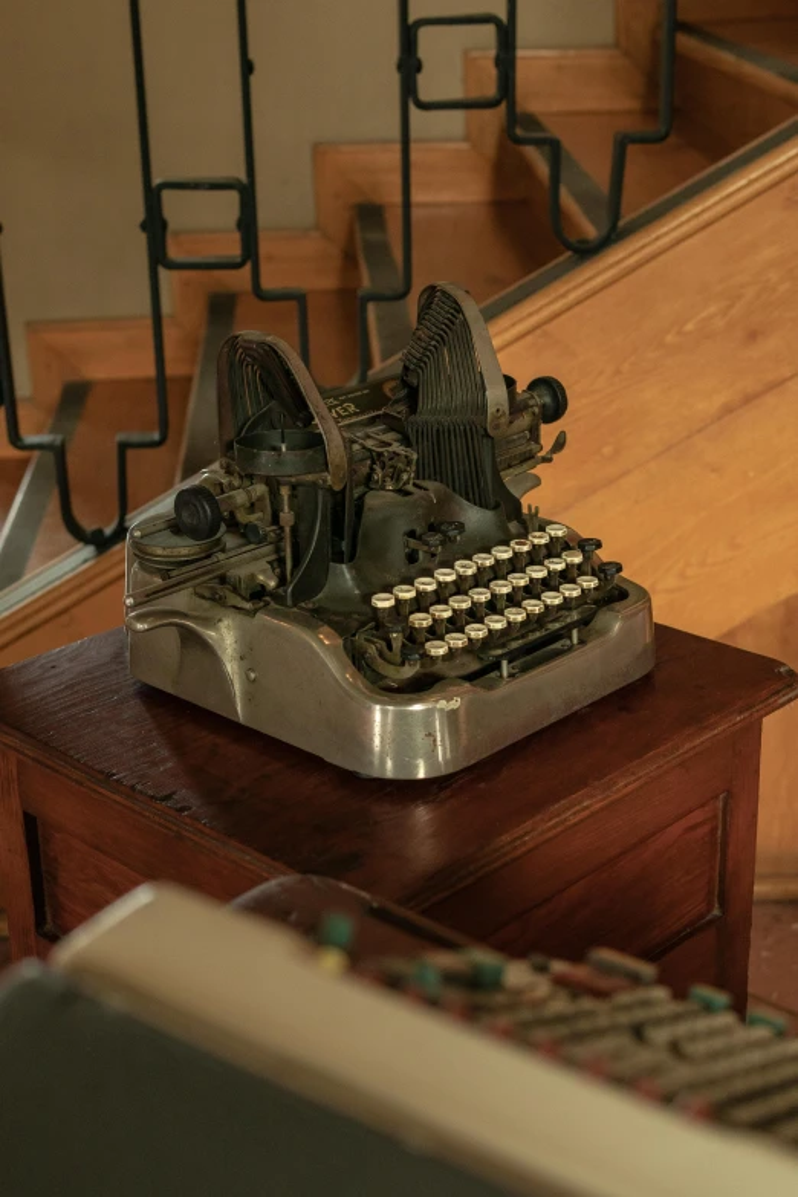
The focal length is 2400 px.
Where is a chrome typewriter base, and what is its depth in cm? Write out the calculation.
Position in the image: (361, 716)
Edge pixels: (132, 670), (636, 679)
Size in pixels = sqrt((636 - 132)^2 + (679 - 670)^2) = 504 px
True size: about 41.3 cm
Distance from the camera = focal length * true size / size in pixels = 2400 * 41.3 / 504 = 196.7 cm
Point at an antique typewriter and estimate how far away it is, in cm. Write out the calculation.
Position in the image: (382, 563)
Edge pixels: (135, 526), (648, 604)
Size in pixels = sqrt((648 - 135)^2 + (604 - 526)^2) = 519 px
True size: about 43.7 cm
Distance from the camera = focal length * true size / size in pixels = 2400 * 43.7 / 519 = 202.1 cm
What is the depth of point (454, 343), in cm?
212.4
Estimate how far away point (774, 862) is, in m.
3.047
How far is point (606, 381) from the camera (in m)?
2.720
